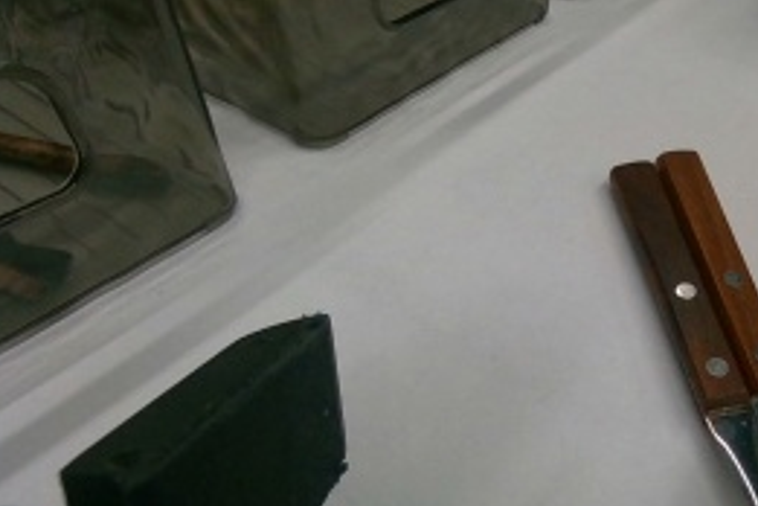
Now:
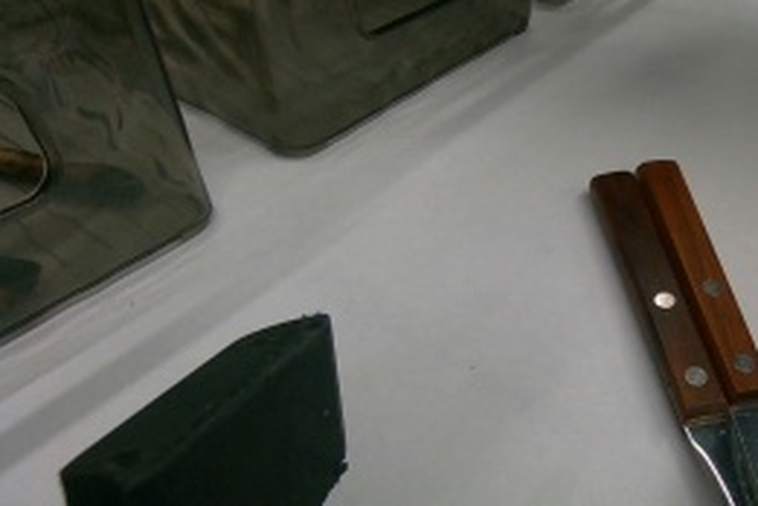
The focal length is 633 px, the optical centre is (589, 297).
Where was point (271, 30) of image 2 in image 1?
[293, 21]
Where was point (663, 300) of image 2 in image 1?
[684, 292]
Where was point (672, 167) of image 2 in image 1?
[693, 157]
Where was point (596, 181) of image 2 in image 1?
[616, 172]
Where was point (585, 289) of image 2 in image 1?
[605, 279]
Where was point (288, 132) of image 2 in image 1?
[311, 123]
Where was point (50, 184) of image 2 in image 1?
[81, 176]
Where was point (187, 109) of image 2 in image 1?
[211, 100]
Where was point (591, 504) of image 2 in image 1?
[611, 494]
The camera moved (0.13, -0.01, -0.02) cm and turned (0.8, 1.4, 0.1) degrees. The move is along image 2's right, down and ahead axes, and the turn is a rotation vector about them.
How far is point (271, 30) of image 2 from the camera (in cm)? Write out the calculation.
In image 1: (293, 21)
Lens distortion: small
Corrected for the turn = (293, 21) rotated by (-0.8, -1.4, -0.1) degrees = (275, 29)
Disparity in x = 275 - 271 = 4 px, too small to triangulate
Estimated depth: about 18.4 cm
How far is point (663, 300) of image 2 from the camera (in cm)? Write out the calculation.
In image 1: (684, 292)
Lens distortion: small
Corrected for the turn = (684, 292) rotated by (-0.8, -1.4, -0.1) degrees = (668, 301)
Disparity in x = 668 - 663 = 5 px, too small to triangulate
Estimated depth: about 18.0 cm
